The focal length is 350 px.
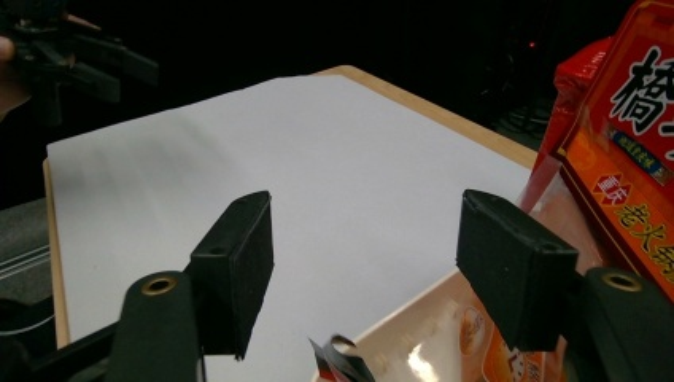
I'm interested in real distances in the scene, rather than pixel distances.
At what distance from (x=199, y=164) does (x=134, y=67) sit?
0.141 meters

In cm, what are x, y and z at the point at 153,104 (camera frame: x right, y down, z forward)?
(-65.0, -30.8, 122.2)

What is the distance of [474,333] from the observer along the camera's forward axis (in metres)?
0.234

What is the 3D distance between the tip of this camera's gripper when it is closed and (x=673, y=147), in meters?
0.120

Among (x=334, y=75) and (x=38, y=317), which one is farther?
(x=334, y=75)

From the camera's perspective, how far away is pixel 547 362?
0.494 feet

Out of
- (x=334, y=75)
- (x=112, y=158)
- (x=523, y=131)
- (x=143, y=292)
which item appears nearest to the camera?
(x=143, y=292)

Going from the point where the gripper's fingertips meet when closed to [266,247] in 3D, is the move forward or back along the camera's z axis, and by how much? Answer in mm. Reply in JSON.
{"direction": "back", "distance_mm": 23}

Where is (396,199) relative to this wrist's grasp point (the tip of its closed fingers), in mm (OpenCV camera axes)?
(61, 4, 292)

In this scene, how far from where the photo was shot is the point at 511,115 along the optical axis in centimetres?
189.2

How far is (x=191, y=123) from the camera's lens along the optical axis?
0.556 metres

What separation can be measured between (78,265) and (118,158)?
0.194 metres

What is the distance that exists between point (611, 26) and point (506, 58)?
457mm

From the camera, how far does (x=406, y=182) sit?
1.410 feet

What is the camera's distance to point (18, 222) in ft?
4.448

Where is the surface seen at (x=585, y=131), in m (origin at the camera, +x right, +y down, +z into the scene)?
(0.128, -0.030, 0.176)

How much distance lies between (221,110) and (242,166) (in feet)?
0.577

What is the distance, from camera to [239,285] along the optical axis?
0.228ft

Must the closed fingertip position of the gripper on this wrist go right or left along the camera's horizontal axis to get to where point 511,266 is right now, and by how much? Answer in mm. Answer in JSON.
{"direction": "right", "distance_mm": 29}

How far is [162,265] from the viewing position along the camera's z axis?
1.120 ft

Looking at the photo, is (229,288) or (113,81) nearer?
(229,288)

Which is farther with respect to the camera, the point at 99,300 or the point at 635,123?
the point at 99,300

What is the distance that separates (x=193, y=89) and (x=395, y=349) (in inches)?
49.10

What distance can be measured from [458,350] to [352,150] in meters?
0.295

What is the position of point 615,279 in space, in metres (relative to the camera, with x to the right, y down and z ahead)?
(0.052, 0.016, 0.063)

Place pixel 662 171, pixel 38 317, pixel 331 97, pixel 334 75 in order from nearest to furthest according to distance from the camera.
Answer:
pixel 662 171 → pixel 38 317 → pixel 331 97 → pixel 334 75

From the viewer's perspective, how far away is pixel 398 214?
1.267ft
